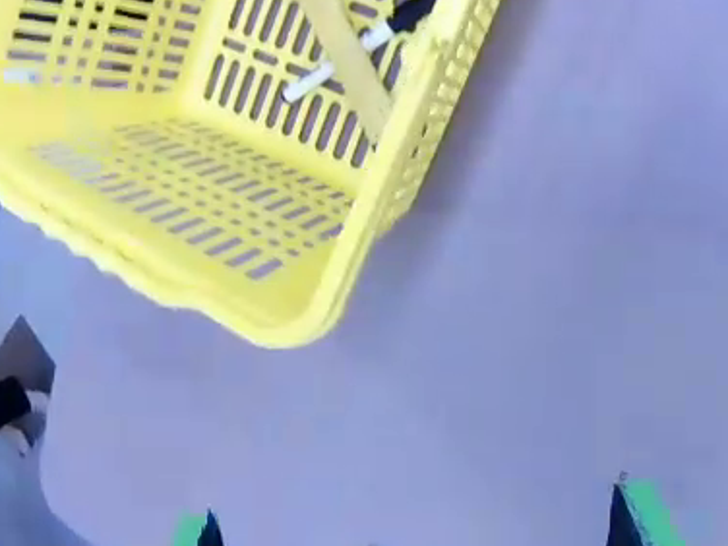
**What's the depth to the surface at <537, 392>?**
The camera is 0.441 m from the surface at <537, 392>.

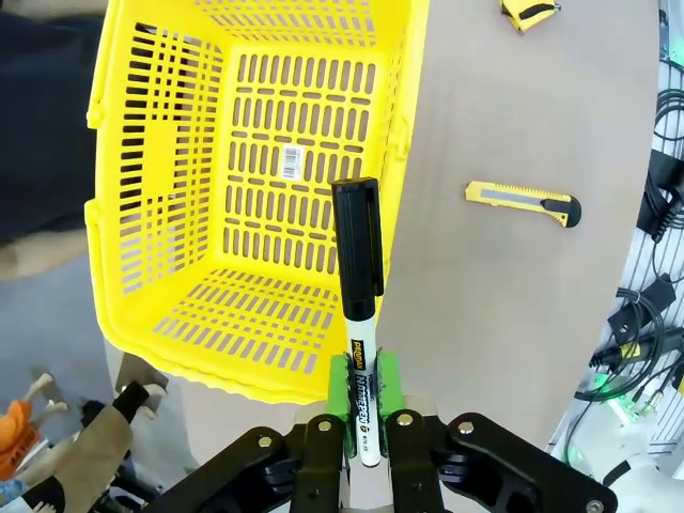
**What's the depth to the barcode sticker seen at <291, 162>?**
The camera is 0.430 m from the barcode sticker seen at <291, 162>.

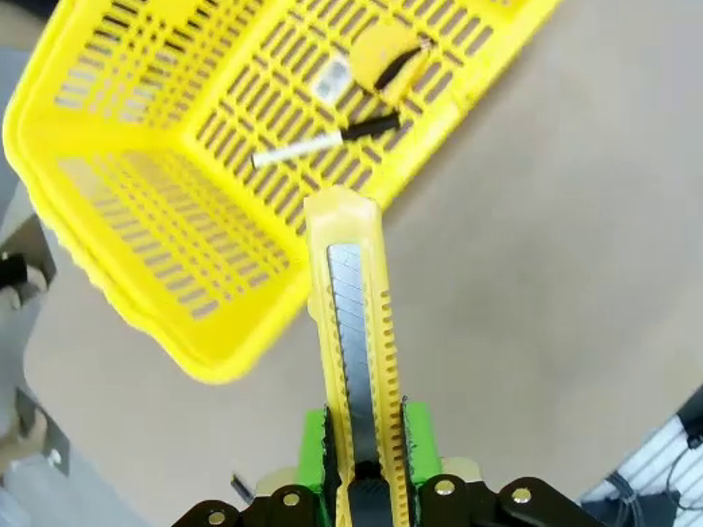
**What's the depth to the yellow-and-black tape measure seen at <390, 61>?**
The camera is 0.371 m from the yellow-and-black tape measure seen at <390, 61>.

